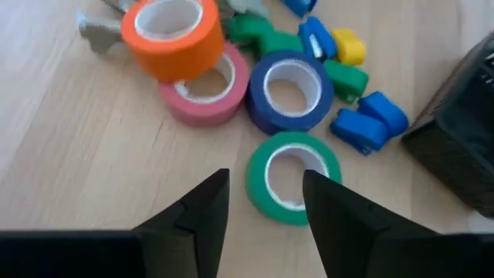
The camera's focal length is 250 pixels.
Compared with the orange tape roll near column 172, row 57, the jaws are further to the right in the image.
Comparing the green tape roll near column 297, row 144 and the black basket near column 448, row 138, the object at the greater distance from the gripper's fingertips is the black basket.
In image terms, the vertical direction the orange tape roll near column 172, row 57 must move to reach the black basket near column 448, row 138 is down.
